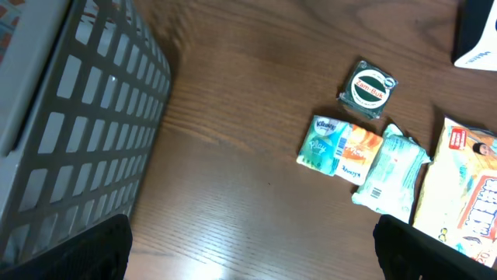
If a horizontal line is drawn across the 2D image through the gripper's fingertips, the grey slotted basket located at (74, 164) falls above it.
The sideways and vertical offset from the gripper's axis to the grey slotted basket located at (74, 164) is 5.2 inches to the left and 1.1 inches down.
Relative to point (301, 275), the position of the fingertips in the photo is higher.
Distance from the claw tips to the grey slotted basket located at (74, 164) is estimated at 6.5 inches.
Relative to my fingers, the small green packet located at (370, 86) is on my right.
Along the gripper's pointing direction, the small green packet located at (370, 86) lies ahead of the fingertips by 11.2 inches.
